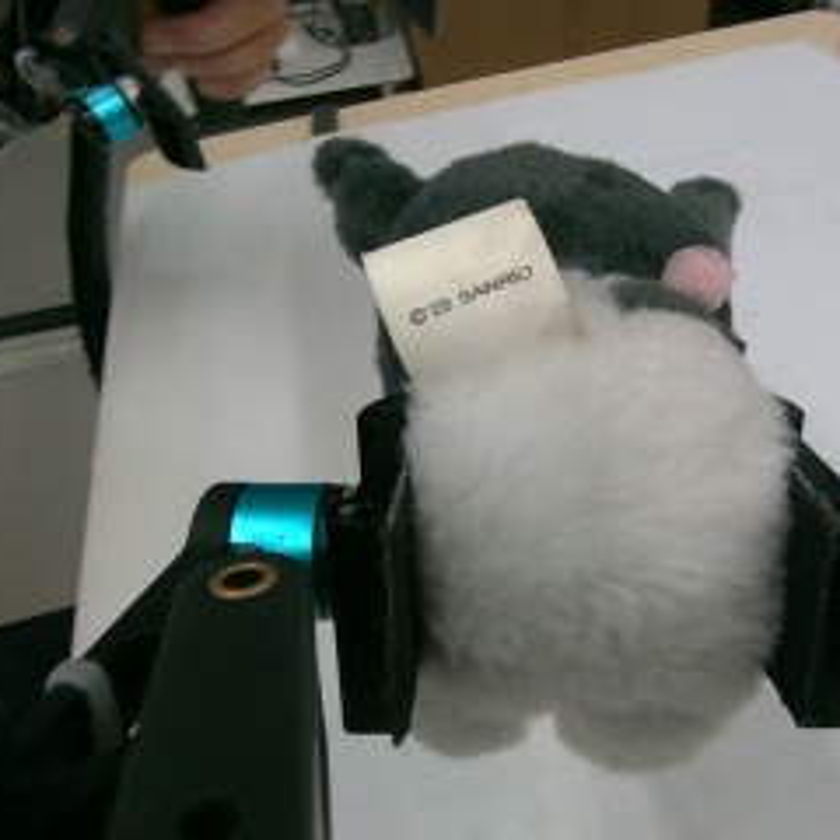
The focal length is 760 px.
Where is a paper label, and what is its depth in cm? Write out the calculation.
Position in the image: (474, 295)
Edge pixels: (446, 227), (493, 358)
Size in the image = sqrt((493 - 446)**2 + (358 - 227)**2) = 139 px
True size ~ 1.6 cm
Depth = focal length * true size / size in the image = 760 * 1.6 / 139 = 8.7 cm
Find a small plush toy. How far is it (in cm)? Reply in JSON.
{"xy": [575, 474], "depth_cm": 8.2}
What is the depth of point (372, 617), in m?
0.076
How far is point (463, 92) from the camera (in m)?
0.580
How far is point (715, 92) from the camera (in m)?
0.529
